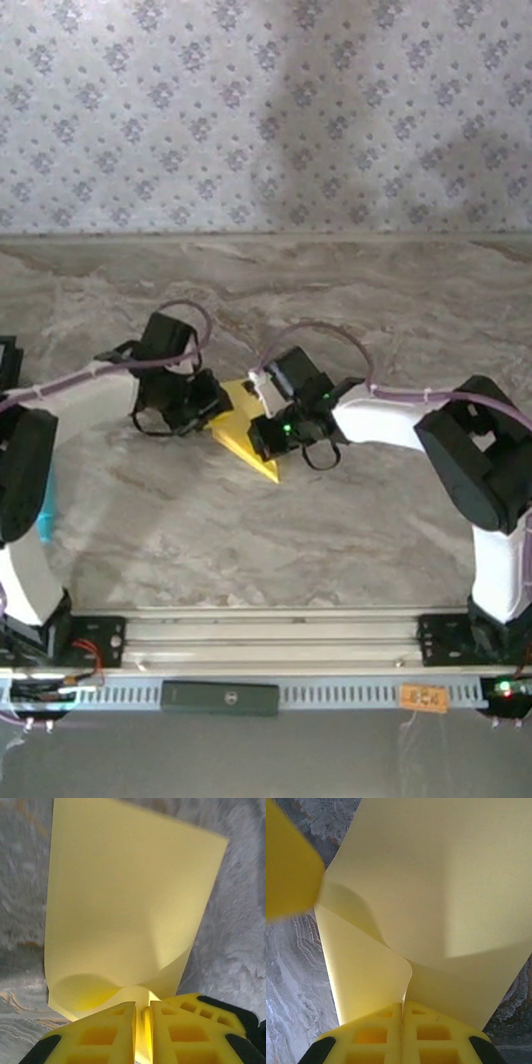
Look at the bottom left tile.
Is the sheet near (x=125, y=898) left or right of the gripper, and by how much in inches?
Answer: left: 0.3
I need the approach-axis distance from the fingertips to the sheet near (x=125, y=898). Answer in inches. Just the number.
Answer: 1.6
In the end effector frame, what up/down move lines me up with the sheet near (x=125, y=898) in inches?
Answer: up: 1.5
